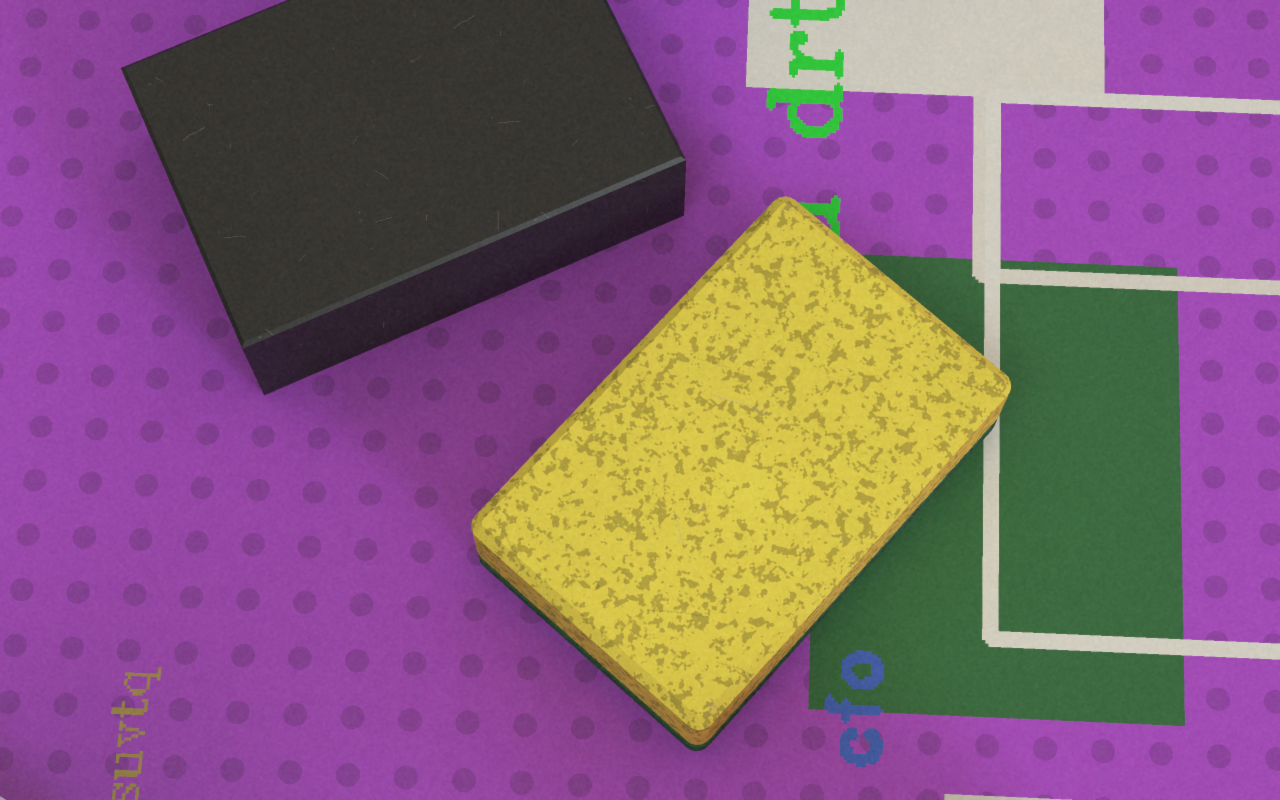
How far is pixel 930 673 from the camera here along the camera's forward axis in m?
0.481

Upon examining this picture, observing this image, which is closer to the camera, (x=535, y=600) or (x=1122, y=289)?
(x=535, y=600)

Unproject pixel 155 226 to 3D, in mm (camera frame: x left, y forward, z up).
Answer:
(95, 508, 34)

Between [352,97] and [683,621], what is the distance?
11.6 centimetres

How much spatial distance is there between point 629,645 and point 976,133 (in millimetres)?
130

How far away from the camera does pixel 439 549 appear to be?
19.23 inches

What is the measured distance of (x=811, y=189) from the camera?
510 mm

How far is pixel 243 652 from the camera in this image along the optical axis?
0.483 m

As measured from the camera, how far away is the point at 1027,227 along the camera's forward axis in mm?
507

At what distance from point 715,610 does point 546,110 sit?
9.9 cm

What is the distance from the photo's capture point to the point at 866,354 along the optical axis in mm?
473

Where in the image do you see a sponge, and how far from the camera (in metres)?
(739,471), 0.466 metres

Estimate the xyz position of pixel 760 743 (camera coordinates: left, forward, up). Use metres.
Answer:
(-0.022, 0.477, -0.063)

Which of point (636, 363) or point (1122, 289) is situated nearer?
point (636, 363)

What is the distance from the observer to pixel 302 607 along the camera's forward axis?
485 mm

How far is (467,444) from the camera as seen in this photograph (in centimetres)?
49.5

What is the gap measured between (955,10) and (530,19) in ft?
0.297
